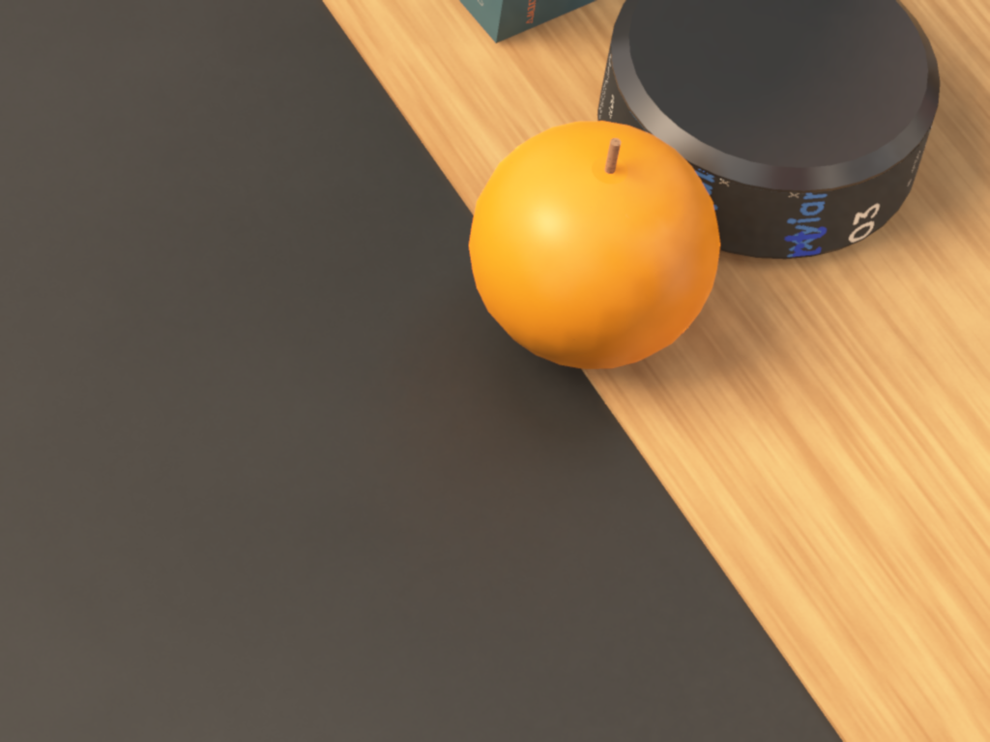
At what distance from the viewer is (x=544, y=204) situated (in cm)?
79.6

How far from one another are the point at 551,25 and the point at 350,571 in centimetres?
18.5

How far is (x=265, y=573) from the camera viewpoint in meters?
0.79

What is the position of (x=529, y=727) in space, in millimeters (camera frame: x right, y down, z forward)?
(8, 81, 770)

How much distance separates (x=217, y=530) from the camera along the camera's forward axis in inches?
31.25

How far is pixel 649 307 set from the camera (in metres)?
0.80

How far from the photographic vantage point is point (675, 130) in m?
0.84

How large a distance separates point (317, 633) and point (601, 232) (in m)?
0.12

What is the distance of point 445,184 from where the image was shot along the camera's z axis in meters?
0.87

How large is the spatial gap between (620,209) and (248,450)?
0.349ft

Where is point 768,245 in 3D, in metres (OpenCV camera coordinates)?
(0.069, -0.032, 0.852)

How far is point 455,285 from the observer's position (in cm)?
84.6

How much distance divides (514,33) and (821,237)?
10.5 cm

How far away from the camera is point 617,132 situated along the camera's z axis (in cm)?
81.0

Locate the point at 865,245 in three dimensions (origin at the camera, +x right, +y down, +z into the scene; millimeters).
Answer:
(95, -32, 867)

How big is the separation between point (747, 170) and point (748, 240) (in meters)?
0.02

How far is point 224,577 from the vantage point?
0.79m

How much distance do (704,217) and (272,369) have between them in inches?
4.41
